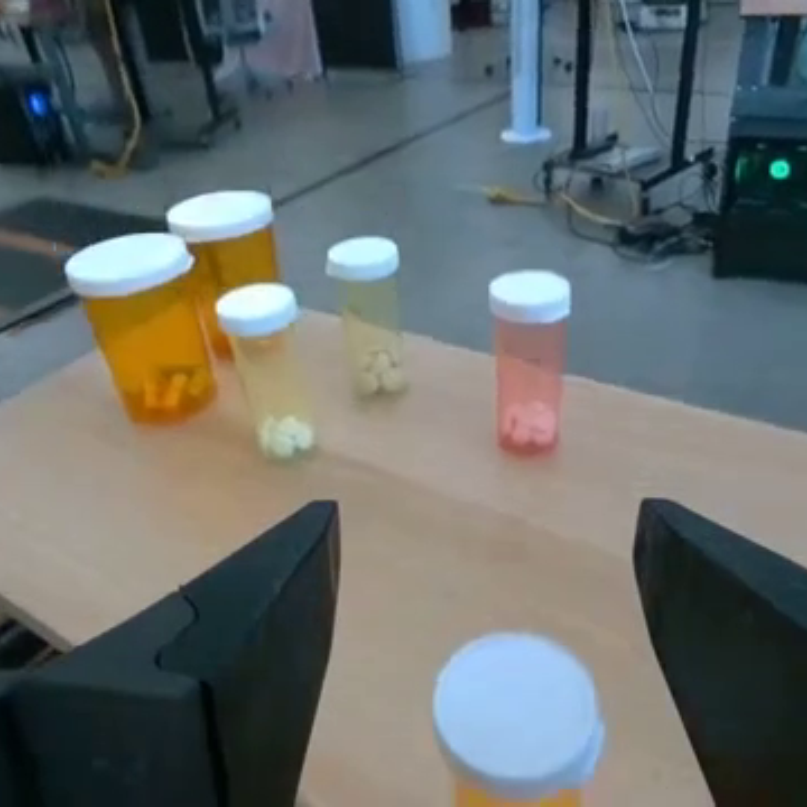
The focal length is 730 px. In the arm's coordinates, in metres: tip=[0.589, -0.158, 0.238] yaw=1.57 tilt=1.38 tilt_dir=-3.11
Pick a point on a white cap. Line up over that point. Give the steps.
White cap: at (516, 698)
Spot straight below the gripper: (508, 654)
Offset right in the picture ≈ 0.001 m
Offset up in the picture ≈ -0.008 m
Picture right, in the arm's axes = (cos(yaw), sin(yaw)) = (cos(1.57), sin(1.57)) = (0.001, 1.000)
Picture up, in the arm's axes = (-sin(yaw), cos(yaw)) = (-1.000, 0.001)
Move = offset right × picture right + offset up × picture up = 0.001 × (0.001, 1.000) + (-0.008) × (-1.000, 0.001) = (0.008, 0.001) m
Goal = tip + move = (0.589, -0.158) + (0.008, 0.001) = (0.597, -0.157) m
Distance to move = √(0.008² + 0.001²) = 0.008 m
Lined up to begin with (within 0.02 m)? 0.008 < 0.02, so yes
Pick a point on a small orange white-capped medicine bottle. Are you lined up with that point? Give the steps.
Small orange white-capped medicine bottle: at (128, 276)
Spot straight below the gripper: (508, 654)
Offset right in the picture ≈ -0.121 m
Offset up in the picture ≈ 0.167 m
Picture right, in the arm's axes = (cos(yaw), sin(yaw)) = (cos(1.57), sin(1.57)) = (0.001, 1.000)
Picture up, in the arm's axes = (-sin(yaw), cos(yaw)) = (-1.000, 0.001)
Move = offset right × picture right + offset up × picture up = -0.121 × (0.001, 1.000) + 0.167 × (-1.000, 0.001) = (-0.167, -0.121) m
Goal = tip + move = (0.589, -0.158) + (-0.167, -0.121) = (0.422, -0.279) m
Distance to move = √((-0.167)² + (-0.121)²) = 0.206 m
Lined up (within 0.02 m)? 0.206 ≥ 0.02, so no
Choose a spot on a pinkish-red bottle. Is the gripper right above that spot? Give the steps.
Pinkish-red bottle: at (527, 292)
Spot straight below the gripper: (508, 654)
Offset right in the picture ≈ 0.020 m
Offset up in the picture ≈ 0.139 m
Picture right, in the arm's axes = (cos(yaw), sin(yaw)) = (cos(1.57), sin(1.57)) = (0.001, 1.000)
Picture up, in the arm's axes = (-sin(yaw), cos(yaw)) = (-1.000, 0.001)
Move = offset right × picture right + offset up × picture up = 0.020 × (0.001, 1.000) + 0.139 × (-1.000, 0.001) = (-0.139, 0.020) m
Goal = tip + move = (0.589, -0.158) + (-0.139, 0.020) = (0.450, -0.138) m
Distance to move = √((-0.139)² + 0.020²) = 0.140 m
Lined up (within 0.02 m)? 0.140 ≥ 0.02, so no
